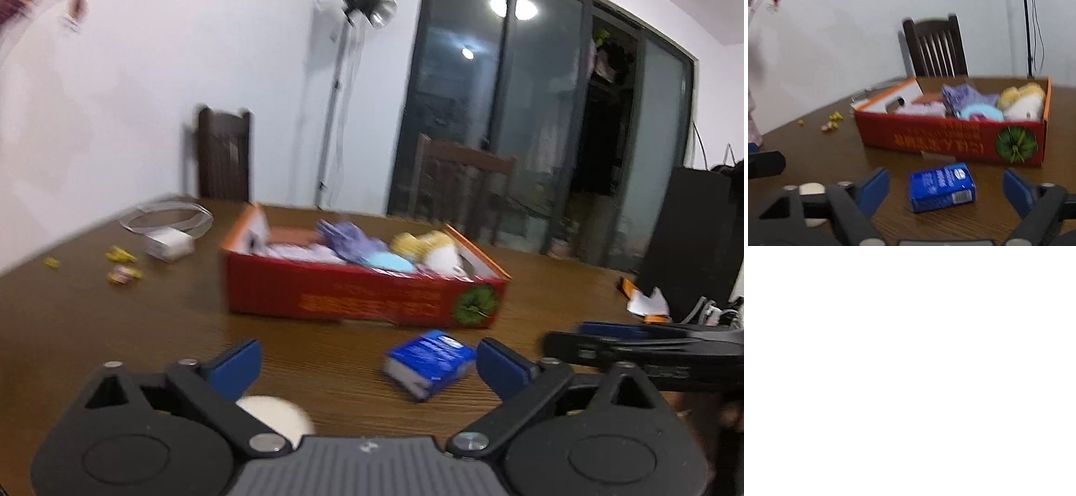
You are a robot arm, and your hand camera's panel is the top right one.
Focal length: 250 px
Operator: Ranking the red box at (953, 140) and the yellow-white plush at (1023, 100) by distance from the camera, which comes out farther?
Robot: yellow-white plush
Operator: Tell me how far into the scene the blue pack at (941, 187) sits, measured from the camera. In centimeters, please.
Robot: 27.0
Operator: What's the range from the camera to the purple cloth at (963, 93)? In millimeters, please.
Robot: 505
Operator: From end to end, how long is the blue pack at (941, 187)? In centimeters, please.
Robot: 7.4
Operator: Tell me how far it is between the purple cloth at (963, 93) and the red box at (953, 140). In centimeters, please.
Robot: 17.2
